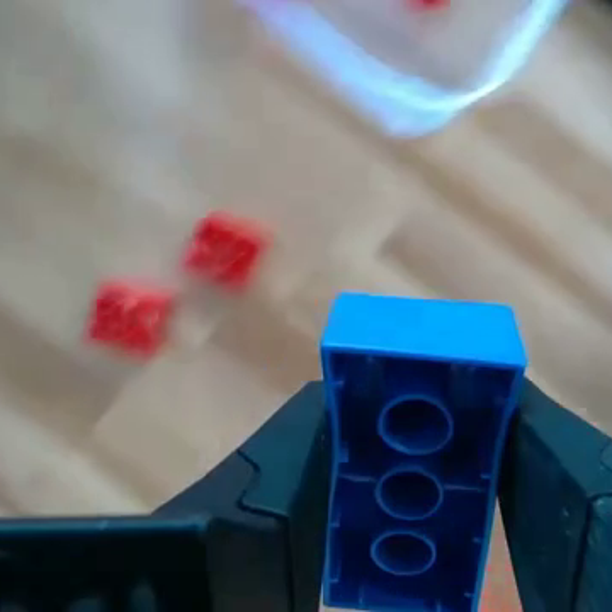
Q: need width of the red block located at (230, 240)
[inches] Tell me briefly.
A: It measures about 1.3 in.
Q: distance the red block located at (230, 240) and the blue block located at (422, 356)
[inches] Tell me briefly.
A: About 8.5 in, straight-line.
